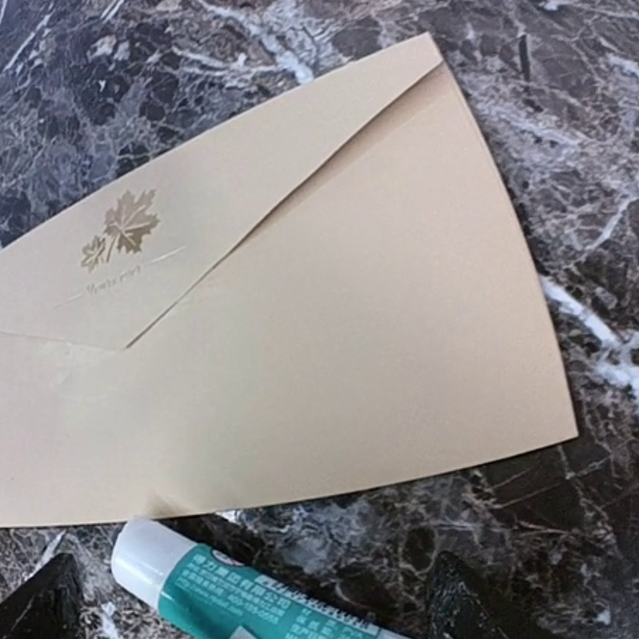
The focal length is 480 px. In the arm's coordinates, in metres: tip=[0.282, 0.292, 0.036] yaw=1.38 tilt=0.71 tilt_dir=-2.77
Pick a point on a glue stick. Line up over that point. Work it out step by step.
Glue stick: pixel (265, 612)
Going straight down, the gripper lands at: (293, 550)
Offset right in the picture: about 0.000 m
Offset up in the picture: about -0.010 m
Picture right, in the arm's axes = (cos(yaw), sin(yaw)) = (cos(1.38), sin(1.38)) = (0.190, 0.982)
Picture up, in the arm's axes = (-sin(yaw), cos(yaw)) = (-0.982, 0.190)
Move = offset right * picture right + offset up * picture up = 0.000 * (0.190, 0.982) + (-0.010) * (-0.982, 0.190) = (0.010, -0.002) m
New position = tip + move = (0.282, 0.292) + (0.010, -0.002) = (0.292, 0.290) m
Distance to move = sqrt(0.010^2 + (-0.002)^2) = 0.010 m
Lined up before moving (within 0.02 m)? 0.010 < 0.02, so yes
